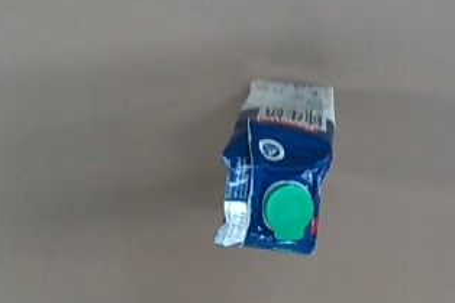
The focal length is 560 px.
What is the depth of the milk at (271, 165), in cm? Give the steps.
True size ≈ 6.7 cm
Edge pixels: (224, 161), (328, 171)
Apparent size = √((328 - 224)² + (171 - 161)²) = 104 px
Distance from the camera = focal length × true size / apparent size = 560 × 6.7 / 104 = 36.1 cm
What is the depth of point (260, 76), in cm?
51.7
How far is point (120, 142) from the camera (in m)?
0.554
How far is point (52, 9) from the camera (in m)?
0.503
